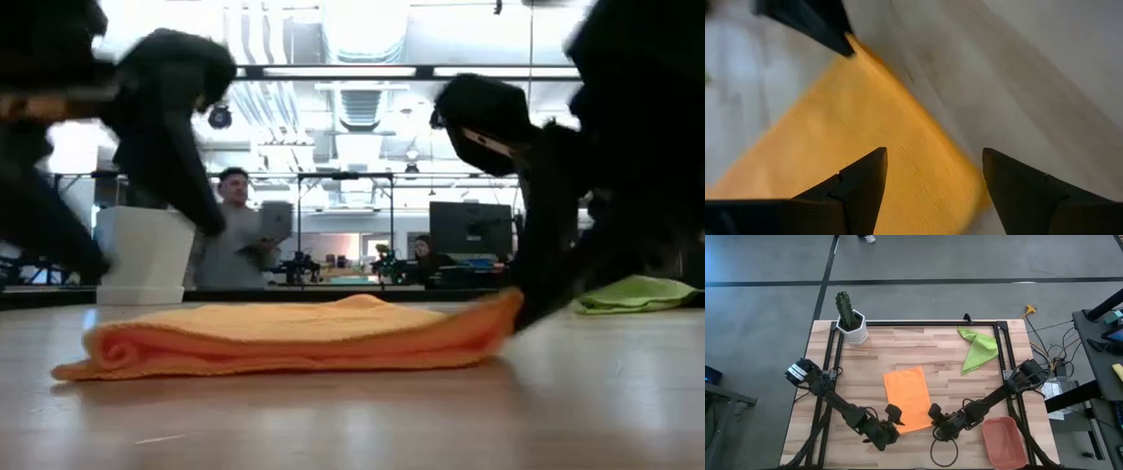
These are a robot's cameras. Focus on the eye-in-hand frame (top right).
Depth ordering question: the spot at pixel <1024, 102> in front of the spot at pixel <926, 86> relative to the camera? Answer yes or no.
Yes.
Depth ordering question: the spot at pixel <1103, 165> in front of the spot at pixel <920, 84> relative to the camera? Answer yes or no.
Yes.
Depth ordering question: the spot at pixel <932, 225> in front of the spot at pixel <800, 57> relative to the camera? Answer yes or no.
Yes.
Depth ordering question: the spot at pixel <1073, 181> in front of the orange towel located at <899, 168> relative to the camera? Answer yes or no.
Yes.
